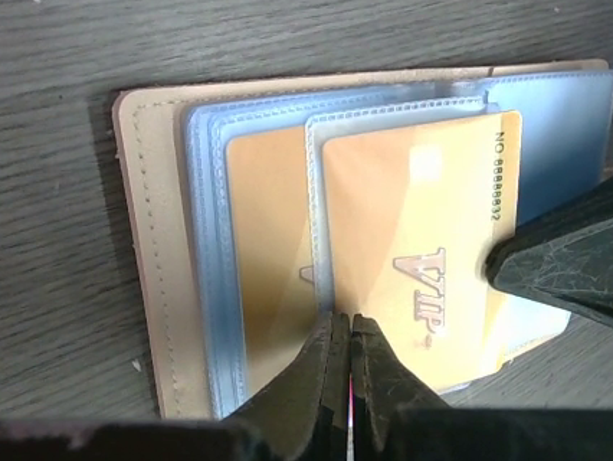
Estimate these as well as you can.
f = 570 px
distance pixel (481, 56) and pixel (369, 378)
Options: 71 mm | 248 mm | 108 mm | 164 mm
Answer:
108 mm
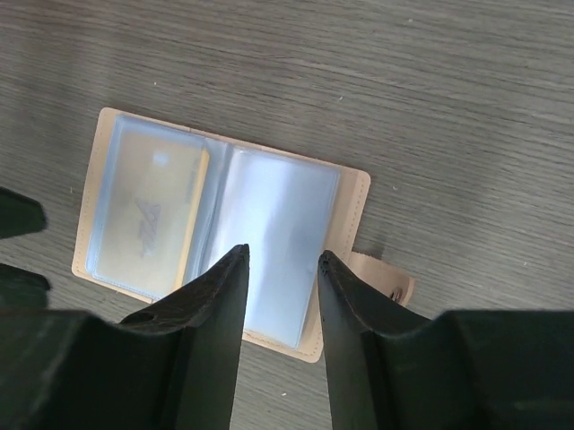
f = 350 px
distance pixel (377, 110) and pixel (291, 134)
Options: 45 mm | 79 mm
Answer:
45 mm
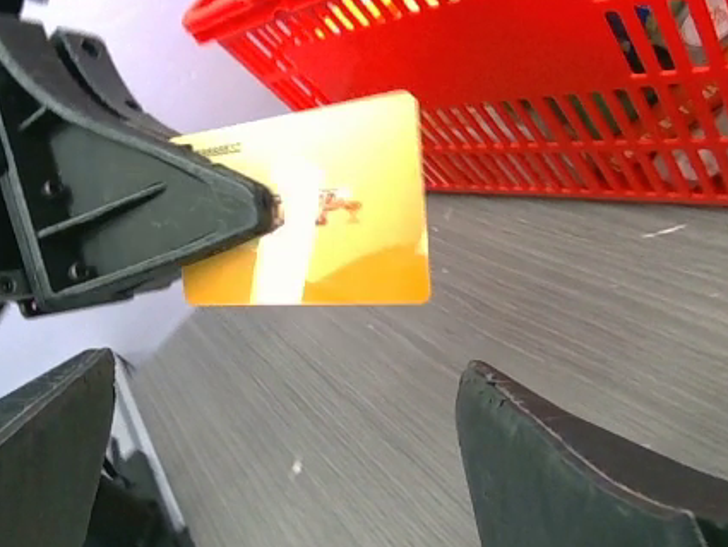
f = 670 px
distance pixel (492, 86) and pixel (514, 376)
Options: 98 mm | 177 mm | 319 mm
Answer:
177 mm
